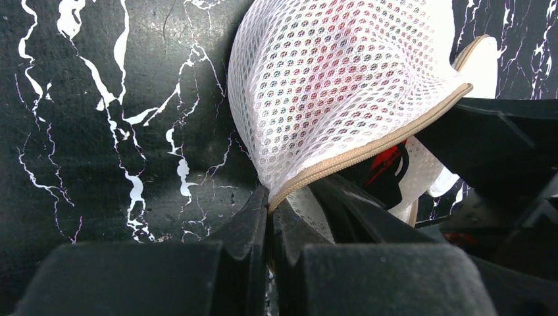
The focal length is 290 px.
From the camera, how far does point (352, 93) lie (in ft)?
0.419

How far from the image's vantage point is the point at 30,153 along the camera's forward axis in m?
0.167

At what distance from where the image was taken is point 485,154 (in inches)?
6.00

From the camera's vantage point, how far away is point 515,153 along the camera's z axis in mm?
140

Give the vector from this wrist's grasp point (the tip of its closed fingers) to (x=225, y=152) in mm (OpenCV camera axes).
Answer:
(-35, -24, 68)

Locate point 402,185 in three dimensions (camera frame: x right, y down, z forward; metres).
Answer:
(0.092, 0.018, 0.203)

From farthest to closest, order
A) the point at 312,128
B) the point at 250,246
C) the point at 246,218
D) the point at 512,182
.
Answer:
the point at 512,182, the point at 312,128, the point at 246,218, the point at 250,246

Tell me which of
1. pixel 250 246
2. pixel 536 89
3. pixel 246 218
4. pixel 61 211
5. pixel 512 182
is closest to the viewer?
pixel 250 246

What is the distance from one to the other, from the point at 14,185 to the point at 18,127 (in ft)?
0.115

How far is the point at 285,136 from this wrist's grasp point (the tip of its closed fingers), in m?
0.034

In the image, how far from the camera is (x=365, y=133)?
0.116 m

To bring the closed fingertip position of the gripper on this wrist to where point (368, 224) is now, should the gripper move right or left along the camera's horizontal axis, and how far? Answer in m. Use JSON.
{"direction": "right", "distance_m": 0.035}

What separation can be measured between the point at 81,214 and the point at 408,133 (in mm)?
202

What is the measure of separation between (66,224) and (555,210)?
268 millimetres

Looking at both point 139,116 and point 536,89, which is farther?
point 536,89

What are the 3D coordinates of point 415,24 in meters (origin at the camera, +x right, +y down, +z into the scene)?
(0.071, -0.068, 0.140)

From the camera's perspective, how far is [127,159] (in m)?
0.190

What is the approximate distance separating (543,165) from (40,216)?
0.282m

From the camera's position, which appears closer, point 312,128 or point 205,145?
point 312,128

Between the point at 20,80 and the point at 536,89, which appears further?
the point at 536,89

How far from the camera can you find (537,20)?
339 mm

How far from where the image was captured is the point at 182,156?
205mm

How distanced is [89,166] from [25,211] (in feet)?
0.146

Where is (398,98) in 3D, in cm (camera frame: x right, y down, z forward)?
(5.4, -2.7, 12.3)

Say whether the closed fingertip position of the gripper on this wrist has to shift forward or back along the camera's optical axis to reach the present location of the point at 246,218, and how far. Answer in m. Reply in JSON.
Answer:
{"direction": "back", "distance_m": 0.049}

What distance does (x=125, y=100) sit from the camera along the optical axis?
0.593ft

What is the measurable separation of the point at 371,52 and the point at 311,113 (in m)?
0.038
